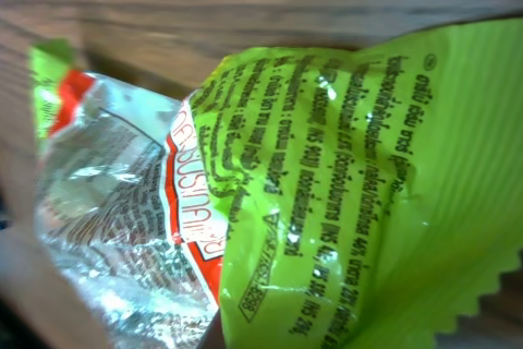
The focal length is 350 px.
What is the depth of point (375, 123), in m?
0.064
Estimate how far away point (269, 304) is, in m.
0.063
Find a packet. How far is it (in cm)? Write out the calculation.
Pixel: (396, 153)
Endpoints: (396, 39), (437, 332)
Span in pixels = sqrt((437 - 396)**2 + (332 - 39)**2) = 296 px
Physical span ~ 5.3 cm
Depth = focal length * physical span / span in pixels = 350 * 5.3 / 296 = 6.3 cm
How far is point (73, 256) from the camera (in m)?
0.118
